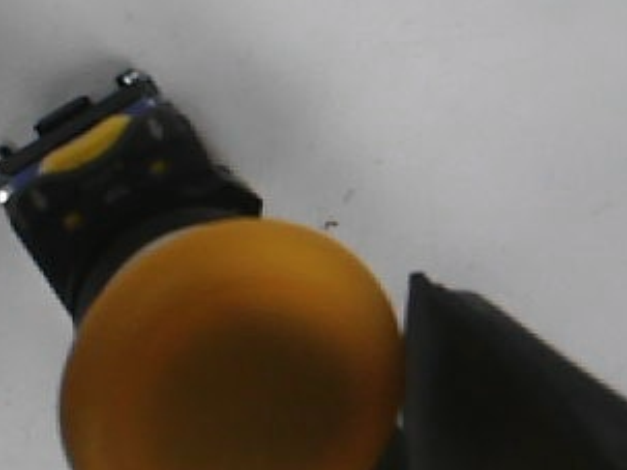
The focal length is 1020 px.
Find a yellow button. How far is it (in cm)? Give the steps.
Location: (230, 396)
Edge pixels: (63, 387), (402, 387)
Apparent span = 402 − 63 = 339 px
Actual span ≈ 3.8 cm
Depth = focal length × actual span ÷ apparent span = 1020 × 3.8 ÷ 339 = 11.4 cm
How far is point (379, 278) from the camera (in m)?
0.202
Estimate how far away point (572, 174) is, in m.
0.208
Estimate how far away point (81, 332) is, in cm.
10.9
